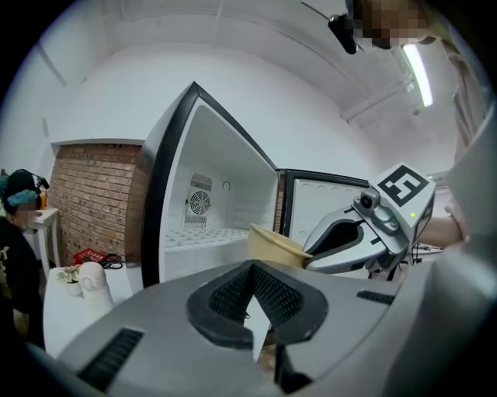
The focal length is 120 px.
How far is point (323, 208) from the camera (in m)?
0.40
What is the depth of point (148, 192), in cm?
10.9
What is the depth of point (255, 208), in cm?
47.6
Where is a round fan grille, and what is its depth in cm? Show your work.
Pixel: (200, 201)
Edge pixels: (200, 191), (200, 214)
Size in pixels = 214 - 191 = 23 px
Real size ≈ 8.0 cm
Depth = focal length · real size / size in pixels = 120 · 8.0 / 23 = 41.7 cm
